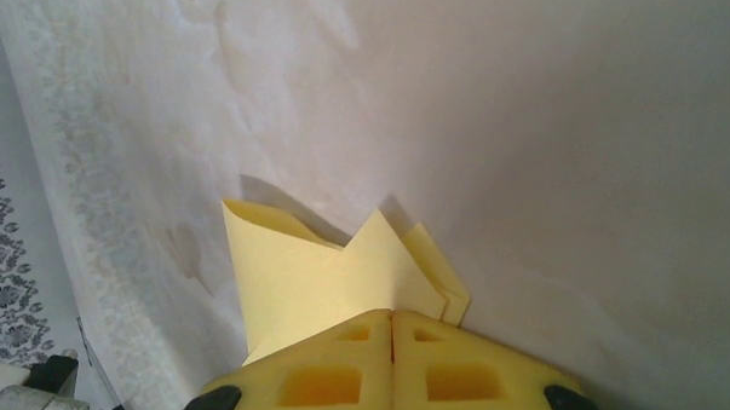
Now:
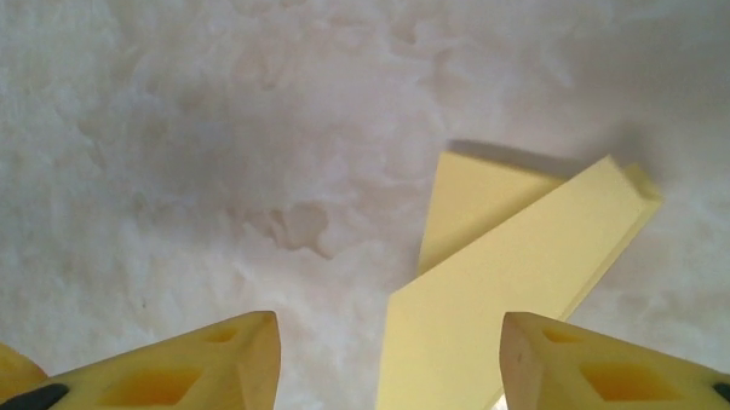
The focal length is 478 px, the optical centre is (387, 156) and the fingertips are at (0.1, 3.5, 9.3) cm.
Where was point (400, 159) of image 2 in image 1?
[223, 174]
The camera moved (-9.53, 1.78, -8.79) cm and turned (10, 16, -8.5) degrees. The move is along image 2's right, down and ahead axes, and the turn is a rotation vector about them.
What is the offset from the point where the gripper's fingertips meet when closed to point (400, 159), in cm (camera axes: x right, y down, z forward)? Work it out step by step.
Same point in image 1: (223, 174)
Lens distortion: small
Without the rotation = (223, 174) rotated by (-10, -16, 8.5) degrees = (40, 228)
Shift in x = 40 - 400 = -360 px
Pixels from centre = 40 - 387 = -347 px
Depth = (focal length * move right - pixels from centre * move ahead) / shift = (478 * (-9.53) - (-347) * (-8.79)) / (-360) = (-4555.34 - 3050.13) / (-360) = -7605.47 / (-360) = 21.1 cm
Right of the camera = (x - centre x) * depth / focal length = (400 - 387) * 21.1 / 478 = 0.6 cm
Down from the camera = (y - centre y) * depth / focal length = (159 - 156) * 21.1 / 478 = 0.1 cm
Offset = (right, down, depth) - fingertips = (0.6, 0.1, 21.1) - (0.1, 3.5, 9.3) = (0.5, -3.4, 11.8) cm
Between the fingers? no
